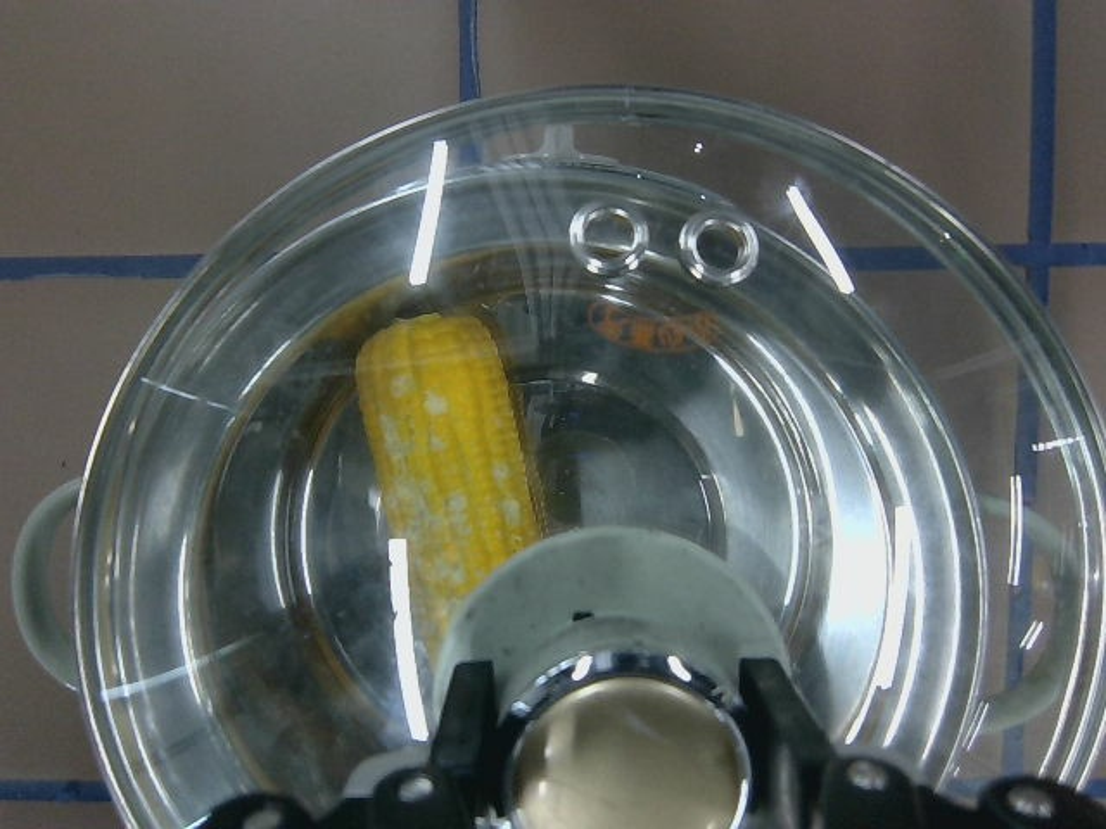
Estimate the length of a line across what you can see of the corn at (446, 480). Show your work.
True size ≈ 4.8 cm
Edge pixels: (382, 496), (525, 462)
Size in the image = √((525 − 382)² + (496 − 462)²) = 147 px
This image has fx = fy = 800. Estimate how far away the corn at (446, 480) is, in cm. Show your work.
Distance from the camera = focal length × true size ÷ size in the image = 800 × 4.8 ÷ 147 = 26.1 cm
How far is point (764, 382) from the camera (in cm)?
25.1
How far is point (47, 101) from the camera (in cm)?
34.0
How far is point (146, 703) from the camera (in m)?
0.21
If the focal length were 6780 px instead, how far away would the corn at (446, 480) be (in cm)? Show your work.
Distance from the camera = focal length × true size ÷ size in the image = 6780 × 4.8 ÷ 147 = 221.4 cm
